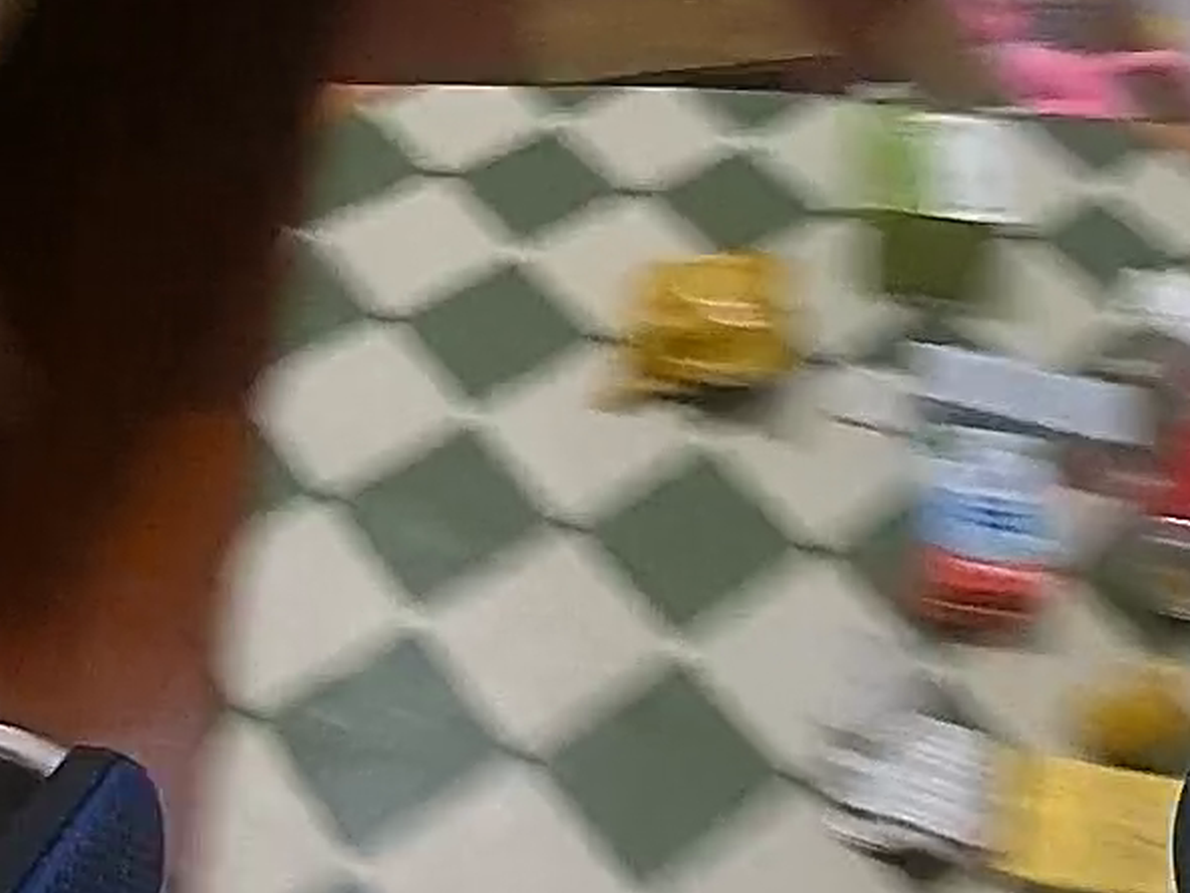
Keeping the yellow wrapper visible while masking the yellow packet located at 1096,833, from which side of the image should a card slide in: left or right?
right
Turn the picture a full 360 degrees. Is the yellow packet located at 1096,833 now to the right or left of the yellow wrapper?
right
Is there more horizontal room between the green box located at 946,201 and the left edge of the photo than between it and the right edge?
yes
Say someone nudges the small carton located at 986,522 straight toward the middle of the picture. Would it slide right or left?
left
